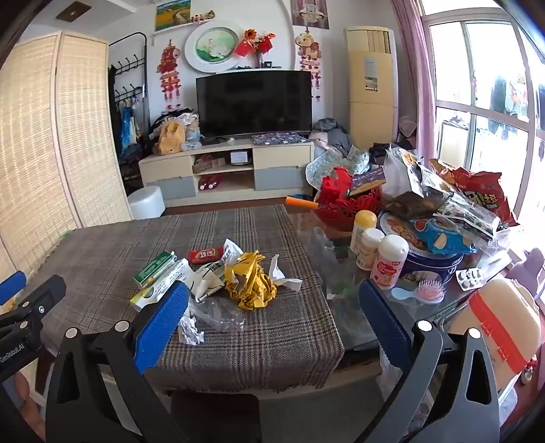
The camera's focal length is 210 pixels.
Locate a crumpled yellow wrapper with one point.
x=252, y=286

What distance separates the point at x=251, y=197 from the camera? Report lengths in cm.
Around 175.9 cm.

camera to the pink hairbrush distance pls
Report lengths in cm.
The camera is 31.8 cm from the pink hairbrush.

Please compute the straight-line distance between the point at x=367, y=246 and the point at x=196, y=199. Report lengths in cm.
approx 158.8 cm

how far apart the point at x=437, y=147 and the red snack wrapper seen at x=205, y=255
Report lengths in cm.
Roughly 190.7 cm.

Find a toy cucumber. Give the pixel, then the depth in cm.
I can't spot any toy cucumber.

